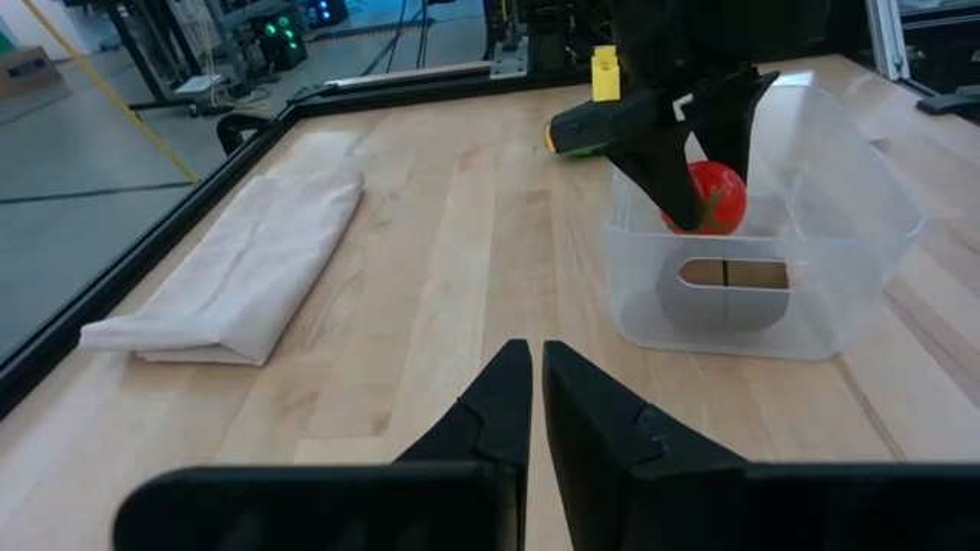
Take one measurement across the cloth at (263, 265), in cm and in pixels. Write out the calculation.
Actual size: about 23.3 cm
Edge pixels: (155, 361), (362, 179)
Size in pixels = sqrt((362 - 155)^2 + (361 - 179)^2) = 276 px
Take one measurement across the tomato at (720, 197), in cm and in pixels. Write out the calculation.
Actual size: about 2.8 cm
Edge pixels: (700, 198), (746, 196)
Size in pixels = sqrt((746 - 700)^2 + (198 - 196)^2) = 46 px
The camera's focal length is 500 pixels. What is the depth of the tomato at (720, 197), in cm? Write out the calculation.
Distance = focal length * actual size / size in pixels = 500 * 2.8 / 46 = 30.4 cm
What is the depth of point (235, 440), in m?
0.27
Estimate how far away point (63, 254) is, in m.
2.25
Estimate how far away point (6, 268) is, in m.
2.23
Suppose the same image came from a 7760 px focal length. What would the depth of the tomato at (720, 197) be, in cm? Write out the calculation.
Distance = focal length * actual size / size in pixels = 7760 * 2.8 / 46 = 472.3 cm
